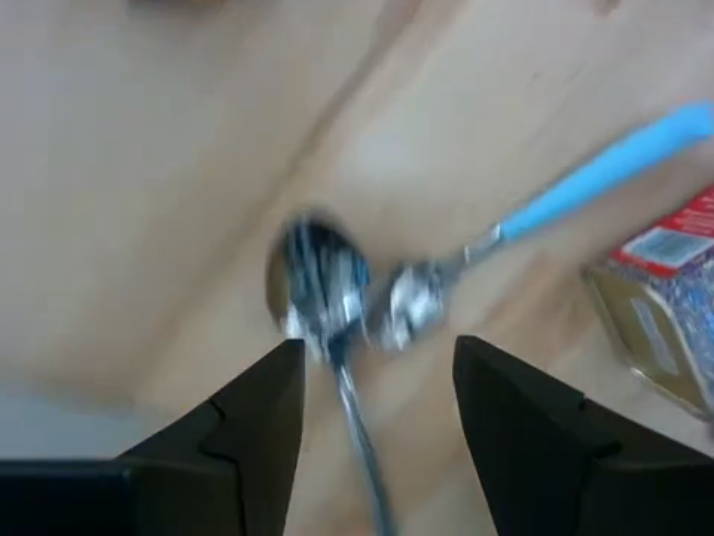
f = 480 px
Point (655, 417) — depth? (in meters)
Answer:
0.235 meters.
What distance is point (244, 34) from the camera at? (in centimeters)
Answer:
16.5 centimeters.
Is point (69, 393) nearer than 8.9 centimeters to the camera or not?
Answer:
No.
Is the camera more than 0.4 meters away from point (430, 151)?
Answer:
No.
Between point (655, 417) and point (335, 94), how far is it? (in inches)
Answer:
8.3 inches.
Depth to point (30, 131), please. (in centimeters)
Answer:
16.0 centimeters.
